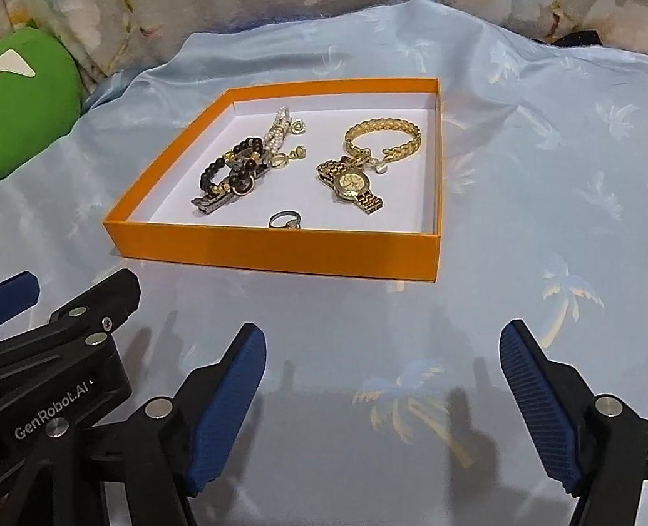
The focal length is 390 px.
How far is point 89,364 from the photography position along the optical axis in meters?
0.090

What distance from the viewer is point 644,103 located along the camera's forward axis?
248 millimetres

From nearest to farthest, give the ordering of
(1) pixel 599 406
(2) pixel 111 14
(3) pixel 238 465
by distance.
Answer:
(1) pixel 599 406 → (3) pixel 238 465 → (2) pixel 111 14

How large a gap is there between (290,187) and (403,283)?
119 millimetres

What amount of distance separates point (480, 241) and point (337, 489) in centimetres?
14.9

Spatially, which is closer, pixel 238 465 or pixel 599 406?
pixel 599 406

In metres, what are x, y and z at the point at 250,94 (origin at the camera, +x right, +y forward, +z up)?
(-0.076, 0.352, 0.163)

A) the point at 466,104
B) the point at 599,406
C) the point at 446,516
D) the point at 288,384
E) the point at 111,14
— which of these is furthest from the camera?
the point at 111,14

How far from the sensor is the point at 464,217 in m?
0.217

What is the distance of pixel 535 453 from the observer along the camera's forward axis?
119 mm

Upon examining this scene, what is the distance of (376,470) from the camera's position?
5.09 inches

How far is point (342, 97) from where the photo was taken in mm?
333

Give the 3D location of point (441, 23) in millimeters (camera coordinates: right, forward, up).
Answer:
(117, 339, 253)

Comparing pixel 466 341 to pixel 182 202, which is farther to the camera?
pixel 182 202

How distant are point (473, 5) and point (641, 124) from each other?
0.246 meters

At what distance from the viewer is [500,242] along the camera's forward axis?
0.199 metres

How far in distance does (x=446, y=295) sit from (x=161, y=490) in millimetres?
156

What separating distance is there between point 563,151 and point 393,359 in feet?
0.718

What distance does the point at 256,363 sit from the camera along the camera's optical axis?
108 millimetres

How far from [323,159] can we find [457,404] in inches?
8.14

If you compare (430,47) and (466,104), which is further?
(430,47)

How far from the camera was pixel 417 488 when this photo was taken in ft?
0.398

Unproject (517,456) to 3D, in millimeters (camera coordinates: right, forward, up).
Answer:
(69, 120, -75)
